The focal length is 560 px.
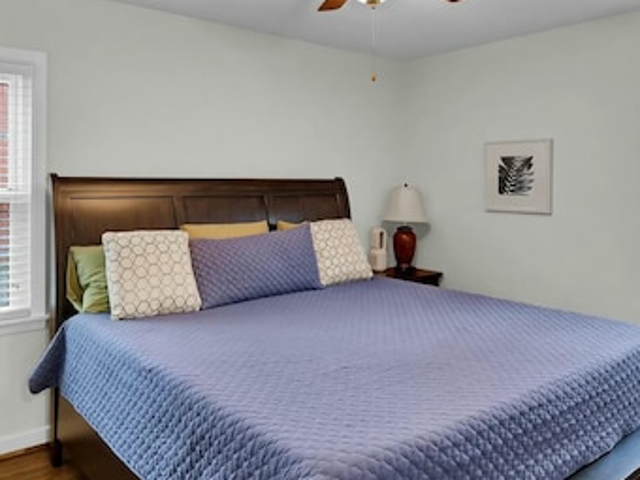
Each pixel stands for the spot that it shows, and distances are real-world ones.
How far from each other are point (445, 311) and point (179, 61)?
217cm

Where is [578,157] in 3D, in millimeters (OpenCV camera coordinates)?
(1687, -552, 3622)

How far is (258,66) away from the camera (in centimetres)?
377

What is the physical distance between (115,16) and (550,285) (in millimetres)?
3264

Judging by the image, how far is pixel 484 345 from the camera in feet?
7.44

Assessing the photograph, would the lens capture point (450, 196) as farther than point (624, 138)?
Yes

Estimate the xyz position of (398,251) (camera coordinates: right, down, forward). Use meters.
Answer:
(0.63, 0.07, 4.52)

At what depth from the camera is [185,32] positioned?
3378 mm

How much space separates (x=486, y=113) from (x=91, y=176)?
110 inches

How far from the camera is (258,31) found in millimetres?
3704

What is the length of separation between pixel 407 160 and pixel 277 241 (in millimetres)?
1933

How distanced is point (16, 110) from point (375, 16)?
84.7 inches

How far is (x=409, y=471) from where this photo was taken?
4.69 feet

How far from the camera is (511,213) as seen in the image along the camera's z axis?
4027mm

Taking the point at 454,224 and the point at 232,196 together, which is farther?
the point at 454,224

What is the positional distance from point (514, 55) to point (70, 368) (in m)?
3.42

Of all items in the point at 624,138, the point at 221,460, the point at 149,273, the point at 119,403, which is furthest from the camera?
the point at 624,138

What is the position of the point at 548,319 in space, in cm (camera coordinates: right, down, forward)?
(106, 36, 265)

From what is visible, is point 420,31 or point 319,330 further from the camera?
point 420,31

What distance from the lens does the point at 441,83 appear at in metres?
4.39

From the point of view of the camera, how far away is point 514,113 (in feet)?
12.9

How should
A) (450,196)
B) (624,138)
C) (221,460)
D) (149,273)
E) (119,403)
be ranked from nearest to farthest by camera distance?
(221,460) < (119,403) < (149,273) < (624,138) < (450,196)

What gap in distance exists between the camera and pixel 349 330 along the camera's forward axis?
2.49 meters
